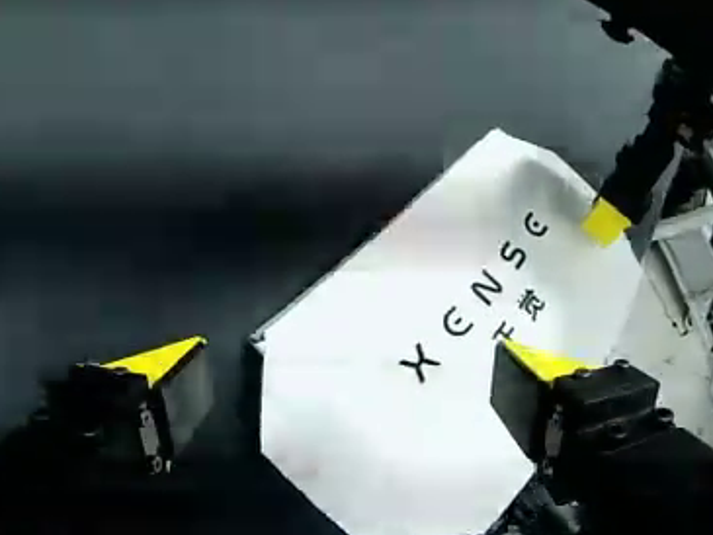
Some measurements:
Q1. Which lies at a shorter distance from the camera: the surface at column 106, row 225 or the surface at column 358, row 202?
A1. the surface at column 106, row 225

Q2. What's the camera's distance to the surface at column 32, row 239?
A2. 18.4 centimetres

Q3. How much larger is the depth of the surface at column 323, row 82 than that of the surface at column 75, row 207?
A3. 5.8 centimetres

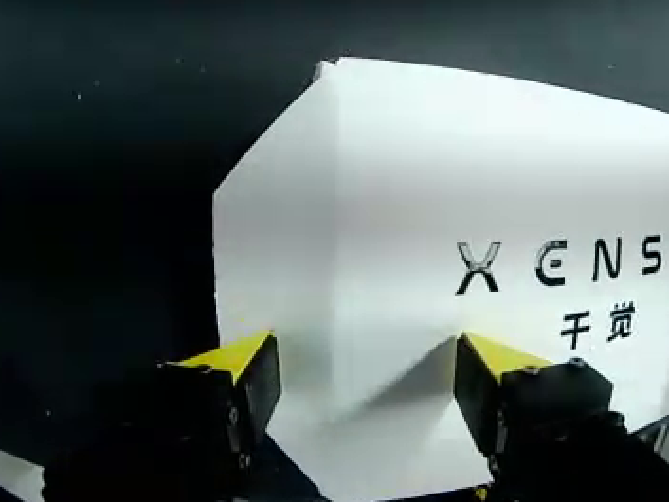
Q4. Which lies at a shorter distance from the camera: the surface at column 65, row 169 or the surface at column 664, row 449?
A4. the surface at column 65, row 169

Q5. What's the camera's distance to the surface at column 438, row 357?
A5. 11.4 centimetres

